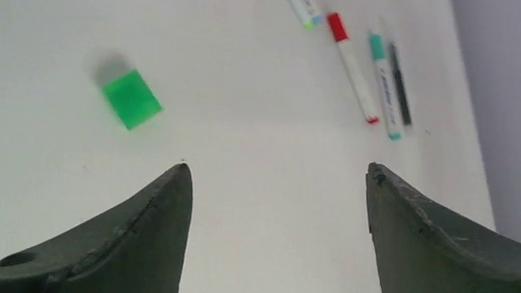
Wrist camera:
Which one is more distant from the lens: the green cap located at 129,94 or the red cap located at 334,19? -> I'd go with the red cap.
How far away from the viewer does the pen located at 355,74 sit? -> Around 0.458 meters.
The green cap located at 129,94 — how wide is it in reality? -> roughly 0.026 meters
